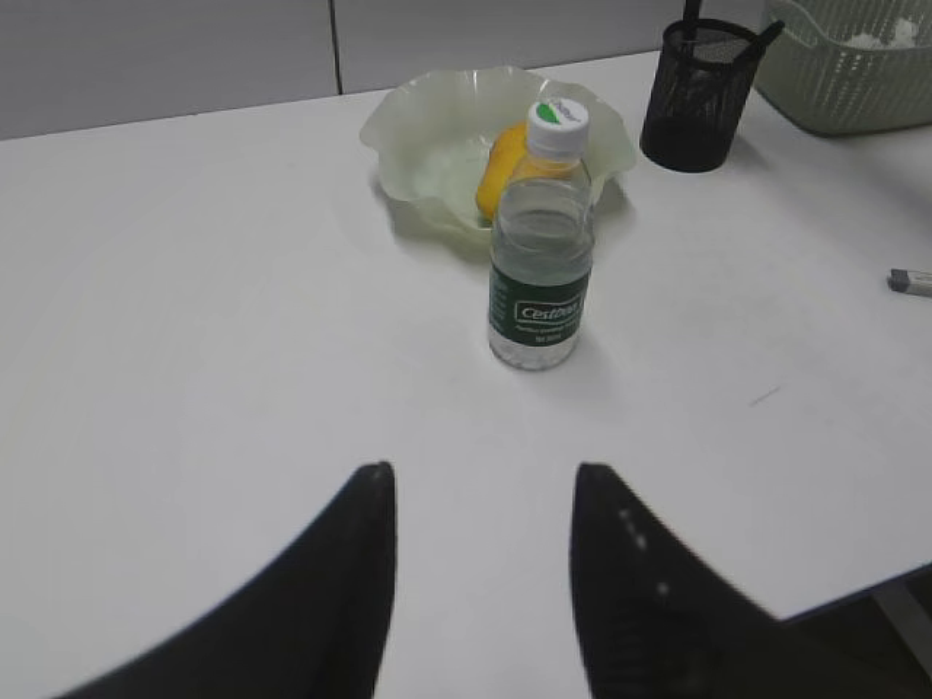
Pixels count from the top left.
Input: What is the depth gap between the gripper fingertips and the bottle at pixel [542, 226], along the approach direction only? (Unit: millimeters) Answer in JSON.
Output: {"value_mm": 276}
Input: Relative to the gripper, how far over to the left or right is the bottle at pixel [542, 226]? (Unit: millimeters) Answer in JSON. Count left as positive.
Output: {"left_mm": -37}
